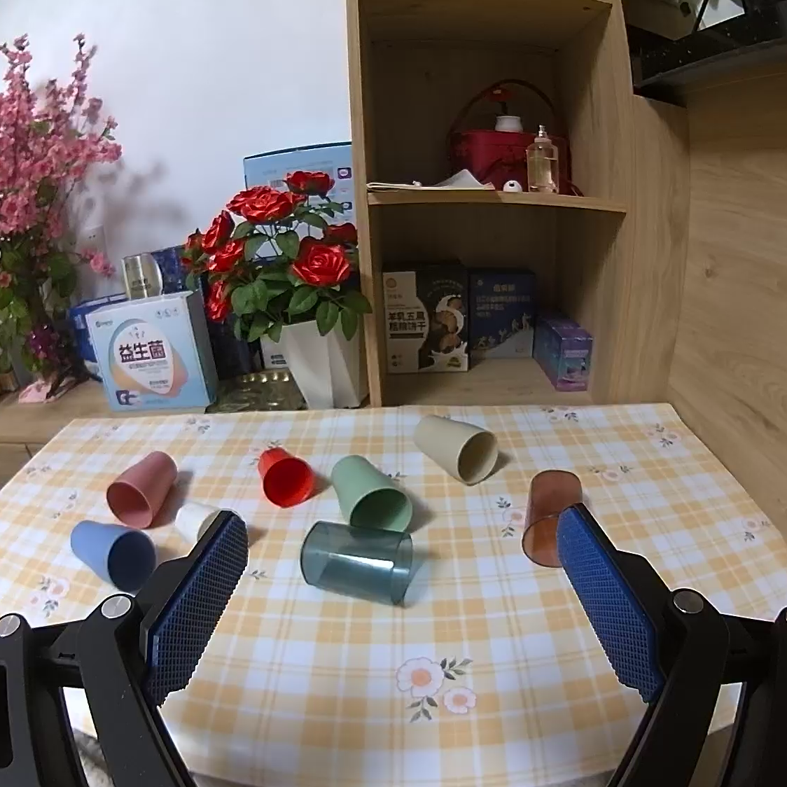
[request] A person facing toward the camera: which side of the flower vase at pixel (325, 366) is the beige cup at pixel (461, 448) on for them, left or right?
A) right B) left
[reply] B
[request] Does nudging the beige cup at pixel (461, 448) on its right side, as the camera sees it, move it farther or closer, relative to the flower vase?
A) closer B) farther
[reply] A
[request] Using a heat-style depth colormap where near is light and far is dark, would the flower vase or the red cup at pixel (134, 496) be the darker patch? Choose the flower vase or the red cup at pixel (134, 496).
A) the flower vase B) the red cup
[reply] A
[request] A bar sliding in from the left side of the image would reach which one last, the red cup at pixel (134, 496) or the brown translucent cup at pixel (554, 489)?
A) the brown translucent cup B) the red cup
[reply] A
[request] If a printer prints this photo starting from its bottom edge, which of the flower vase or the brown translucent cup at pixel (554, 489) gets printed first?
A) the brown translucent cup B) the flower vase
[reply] A
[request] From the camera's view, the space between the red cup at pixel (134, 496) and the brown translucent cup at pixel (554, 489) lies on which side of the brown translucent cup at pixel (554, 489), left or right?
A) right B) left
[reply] B
